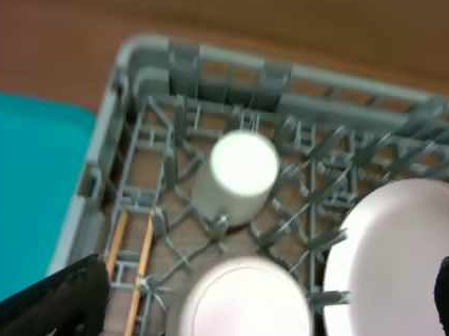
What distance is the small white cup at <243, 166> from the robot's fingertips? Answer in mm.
It's 182 mm.
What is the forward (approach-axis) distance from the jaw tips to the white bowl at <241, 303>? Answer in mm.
Something like 110 mm.
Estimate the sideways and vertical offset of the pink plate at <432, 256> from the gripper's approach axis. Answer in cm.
In the gripper frame, pointing the fingers straight at the pink plate at <432, 256> calls for a shift of 12.8 cm to the right and 11.9 cm down.
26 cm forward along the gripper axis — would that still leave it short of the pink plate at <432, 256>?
No.
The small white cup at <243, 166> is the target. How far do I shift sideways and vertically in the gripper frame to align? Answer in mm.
Move the gripper 23 mm to the left and 56 mm down.
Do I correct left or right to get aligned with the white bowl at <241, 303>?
My answer: left.
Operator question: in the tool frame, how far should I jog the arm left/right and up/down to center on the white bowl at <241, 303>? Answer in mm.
The alignment correction needed for the white bowl at <241, 303> in gripper coordinates is 22 mm to the left and 138 mm down.
